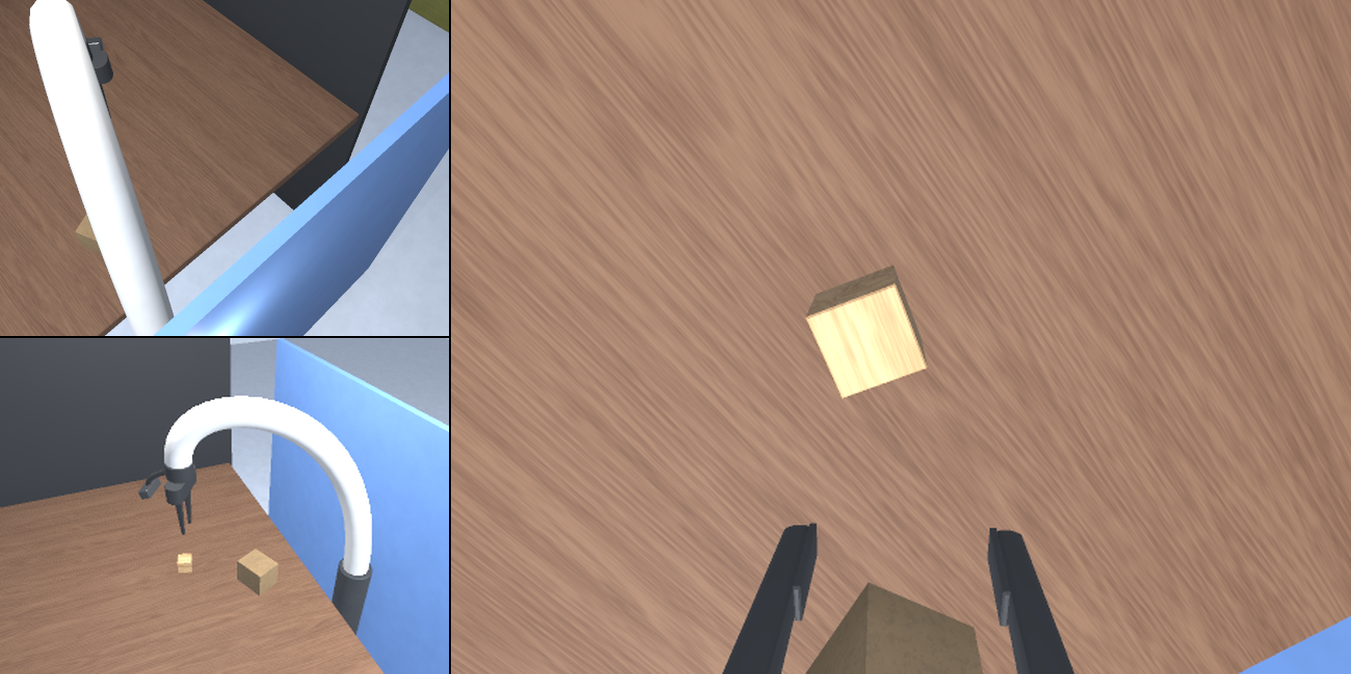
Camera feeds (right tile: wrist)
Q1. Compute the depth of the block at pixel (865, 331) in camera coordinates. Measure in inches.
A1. 8.4

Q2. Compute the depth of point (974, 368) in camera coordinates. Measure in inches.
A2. 10.2

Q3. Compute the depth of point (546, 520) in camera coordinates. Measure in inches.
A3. 11.0

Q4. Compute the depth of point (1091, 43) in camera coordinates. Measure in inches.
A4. 8.5

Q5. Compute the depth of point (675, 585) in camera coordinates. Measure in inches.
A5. 11.7

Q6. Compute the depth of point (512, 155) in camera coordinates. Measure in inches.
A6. 8.7

